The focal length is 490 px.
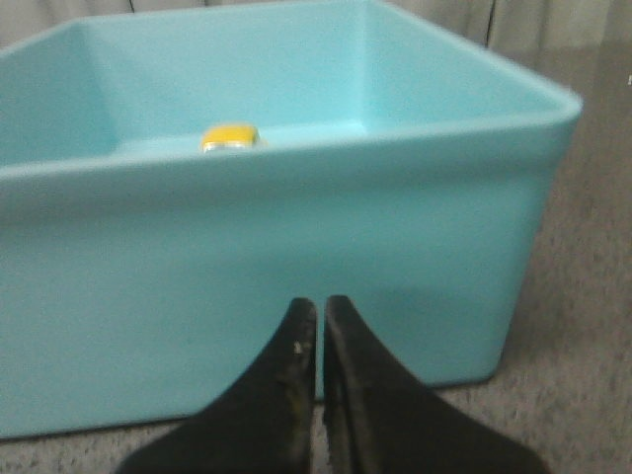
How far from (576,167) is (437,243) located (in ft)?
0.82

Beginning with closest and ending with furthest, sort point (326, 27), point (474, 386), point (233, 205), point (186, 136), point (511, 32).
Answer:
point (233, 205) → point (474, 386) → point (326, 27) → point (186, 136) → point (511, 32)

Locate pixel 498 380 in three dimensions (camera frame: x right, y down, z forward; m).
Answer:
(0.070, 0.063, 0.189)

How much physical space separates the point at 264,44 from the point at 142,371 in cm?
30.9

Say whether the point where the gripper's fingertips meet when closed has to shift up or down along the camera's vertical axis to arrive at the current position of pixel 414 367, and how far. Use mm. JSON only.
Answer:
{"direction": "down", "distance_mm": 22}

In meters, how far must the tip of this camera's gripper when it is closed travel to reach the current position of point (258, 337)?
0.05

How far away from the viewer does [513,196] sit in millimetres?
142

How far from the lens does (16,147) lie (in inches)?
10.76

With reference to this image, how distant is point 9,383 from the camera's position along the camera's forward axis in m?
0.16

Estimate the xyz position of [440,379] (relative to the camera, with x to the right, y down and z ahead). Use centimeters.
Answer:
(4.6, 6.1, 18.2)

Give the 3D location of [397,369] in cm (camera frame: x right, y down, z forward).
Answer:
(1.3, 2.5, 7.9)

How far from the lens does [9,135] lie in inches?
10.57

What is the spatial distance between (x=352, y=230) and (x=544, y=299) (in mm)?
132

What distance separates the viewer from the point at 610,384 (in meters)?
0.18

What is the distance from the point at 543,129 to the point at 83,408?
173 millimetres

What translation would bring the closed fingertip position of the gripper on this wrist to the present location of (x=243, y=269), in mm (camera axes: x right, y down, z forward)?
(-22, -17, 30)

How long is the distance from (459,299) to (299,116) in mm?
305

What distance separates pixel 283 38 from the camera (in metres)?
0.40

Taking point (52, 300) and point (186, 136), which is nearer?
point (52, 300)

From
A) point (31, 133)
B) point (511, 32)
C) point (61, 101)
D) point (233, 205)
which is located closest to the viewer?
point (233, 205)

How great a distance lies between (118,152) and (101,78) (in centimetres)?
6.1

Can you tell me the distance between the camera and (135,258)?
14.0cm

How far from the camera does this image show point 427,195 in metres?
0.14

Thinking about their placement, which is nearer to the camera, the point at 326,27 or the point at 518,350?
the point at 518,350

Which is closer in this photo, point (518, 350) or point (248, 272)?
point (248, 272)

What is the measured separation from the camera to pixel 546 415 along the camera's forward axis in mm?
175

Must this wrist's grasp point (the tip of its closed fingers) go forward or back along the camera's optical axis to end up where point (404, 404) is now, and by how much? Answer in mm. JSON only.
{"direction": "back", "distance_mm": 49}
